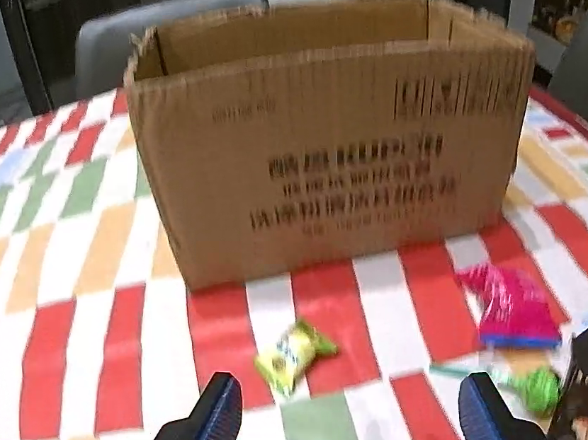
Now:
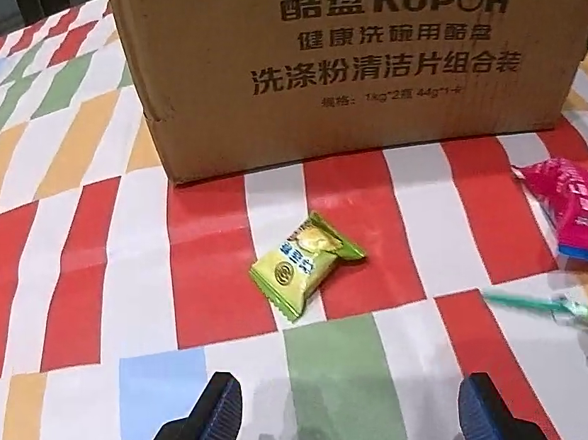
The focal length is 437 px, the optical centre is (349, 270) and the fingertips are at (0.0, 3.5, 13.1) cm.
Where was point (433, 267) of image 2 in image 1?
[388, 355]
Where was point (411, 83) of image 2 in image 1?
[370, 212]
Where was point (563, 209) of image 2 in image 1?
[487, 306]
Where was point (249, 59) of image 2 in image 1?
[247, 204]
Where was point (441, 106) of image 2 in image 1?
[396, 226]
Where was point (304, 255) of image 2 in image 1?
[292, 350]
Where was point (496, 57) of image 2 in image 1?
[436, 186]
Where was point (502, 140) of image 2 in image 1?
[448, 245]
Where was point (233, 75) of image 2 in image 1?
[235, 216]
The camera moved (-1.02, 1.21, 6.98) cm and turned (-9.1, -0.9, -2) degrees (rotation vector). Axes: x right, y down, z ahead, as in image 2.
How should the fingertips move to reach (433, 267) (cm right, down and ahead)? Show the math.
In image 1: (388, 355)
Lens distortion: small
Corrected for the turn = (388, 355) rotated by (9.1, 0.9, 2) degrees = (392, 286)
Shift in x = 392 − 433 = -41 px
Pixels from centre = 392 − 349 = 43 px
Depth = (focal length × move right − pixels from centre × move ahead) ÷ shift = (437 × (-1.02) − 43 × 6.98) ÷ (-41) = (-445.74 − 300.14) ÷ (-41) = -745.88 ÷ (-41) = 18.2 cm
Right of the camera = (x − centre x) × depth ÷ focal length = (433 − 349) × 18.2 ÷ 437 = 3.5 cm
Down from the camera = (y − centre y) × depth ÷ focal length = (267 − 270) × 18.2 ÷ 437 = -0.1 cm
Offset = (right, down, depth) − fingertips = (3.5, -0.1, 18.2) − (0.0, 3.5, 13.1) = (3.5, -3.6, 5.1) cm
Between the fingers? no
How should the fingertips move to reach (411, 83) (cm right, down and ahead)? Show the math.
In image 1: (370, 212)
Lens distortion: too large to triangulate
Estimated depth ≈ 19.6 cm
Right of the camera ≈ 3.0 cm
Down from the camera ≈ -9.1 cm
Offset = (right, down, depth) − fingertips = (3.0, -9.1, 19.6) − (0.0, 3.5, 13.1) = (3.0, -12.6, 6.5) cm
Between the fingers? no
